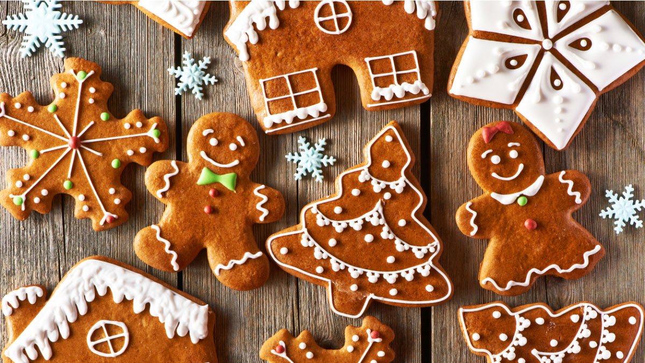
The longest side of the green icing bow tie is approximately 0.8 inches.
Side to side, the width of the white snowflake ornament at pixel <192, 76> is about 1.2 inches.
Width-wise, the decorative blue snowflake ornament at pixel <310, 159> comes in at 1.1 inches.
The true width of the gingerbread man cookie at pixel <212, 204> is 3.1 inches.
